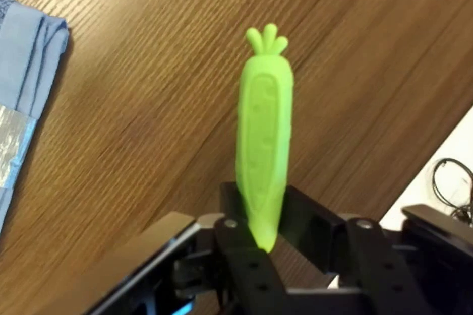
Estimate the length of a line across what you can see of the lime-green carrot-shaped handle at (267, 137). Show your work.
Actual size: about 2.1 cm
Opposite edges: (236, 136), (290, 139)
Apparent size = sqrt((290 - 236)^2 + (139 - 136)^2) = 54 px
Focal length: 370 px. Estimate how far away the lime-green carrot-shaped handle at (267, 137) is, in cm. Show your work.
Distance = focal length * actual size / apparent size = 370 * 2.1 / 54 = 14.4 cm
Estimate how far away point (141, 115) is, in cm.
25.2
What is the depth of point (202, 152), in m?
0.265
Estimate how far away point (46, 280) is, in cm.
25.8
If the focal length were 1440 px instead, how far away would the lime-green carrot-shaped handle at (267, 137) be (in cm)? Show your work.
Distance = focal length * actual size / apparent size = 1440 * 2.1 / 54 = 56.0 cm
